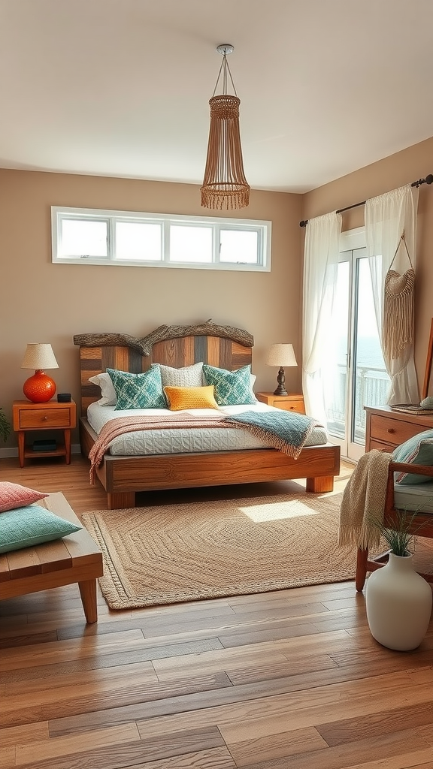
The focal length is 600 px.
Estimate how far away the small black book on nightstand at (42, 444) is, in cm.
545.3
